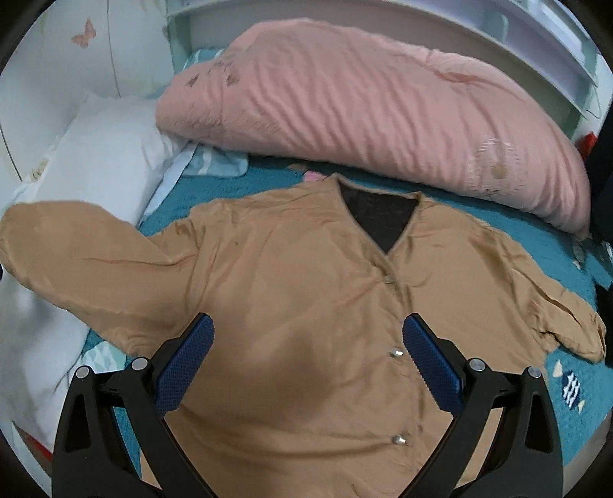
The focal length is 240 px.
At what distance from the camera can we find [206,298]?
0.811 feet

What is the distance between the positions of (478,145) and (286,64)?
1.100 ft

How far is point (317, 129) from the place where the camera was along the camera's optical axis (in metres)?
0.323

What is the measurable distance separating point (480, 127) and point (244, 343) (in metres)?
0.460

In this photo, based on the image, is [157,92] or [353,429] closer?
[353,429]

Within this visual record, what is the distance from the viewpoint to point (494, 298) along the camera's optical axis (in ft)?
0.874

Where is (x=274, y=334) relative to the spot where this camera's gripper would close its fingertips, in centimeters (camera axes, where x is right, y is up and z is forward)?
(-3.2, -4.9, 10.3)

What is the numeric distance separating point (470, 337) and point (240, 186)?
0.413 meters

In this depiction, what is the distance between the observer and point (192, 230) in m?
0.278

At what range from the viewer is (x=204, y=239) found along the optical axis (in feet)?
0.900

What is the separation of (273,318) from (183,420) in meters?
0.147

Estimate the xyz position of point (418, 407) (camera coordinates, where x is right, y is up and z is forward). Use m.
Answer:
(0.113, -0.156, 0.178)

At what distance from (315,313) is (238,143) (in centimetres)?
29.7

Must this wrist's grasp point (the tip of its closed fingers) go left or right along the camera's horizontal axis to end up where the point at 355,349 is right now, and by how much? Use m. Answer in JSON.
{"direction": "right", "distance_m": 0.051}

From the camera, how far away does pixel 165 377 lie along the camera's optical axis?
63 mm

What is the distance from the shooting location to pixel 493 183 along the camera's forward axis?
306 mm

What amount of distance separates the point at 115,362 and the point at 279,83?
1.507 ft

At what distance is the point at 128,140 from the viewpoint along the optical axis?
315 millimetres

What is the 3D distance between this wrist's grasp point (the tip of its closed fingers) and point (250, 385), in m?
0.121

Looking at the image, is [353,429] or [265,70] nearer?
[353,429]

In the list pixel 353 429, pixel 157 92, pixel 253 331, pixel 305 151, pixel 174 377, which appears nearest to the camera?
pixel 174 377

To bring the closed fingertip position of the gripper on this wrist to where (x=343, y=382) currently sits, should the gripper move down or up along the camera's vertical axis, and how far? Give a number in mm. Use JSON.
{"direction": "down", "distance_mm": 88}

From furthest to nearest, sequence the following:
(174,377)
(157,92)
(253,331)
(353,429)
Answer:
1. (157,92)
2. (253,331)
3. (353,429)
4. (174,377)

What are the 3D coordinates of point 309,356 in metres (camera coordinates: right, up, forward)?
(0.005, -0.104, 0.219)

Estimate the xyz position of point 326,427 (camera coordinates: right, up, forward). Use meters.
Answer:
(0.019, -0.157, 0.169)

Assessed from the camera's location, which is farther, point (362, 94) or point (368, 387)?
point (362, 94)

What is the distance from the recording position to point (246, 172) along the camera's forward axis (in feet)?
1.301
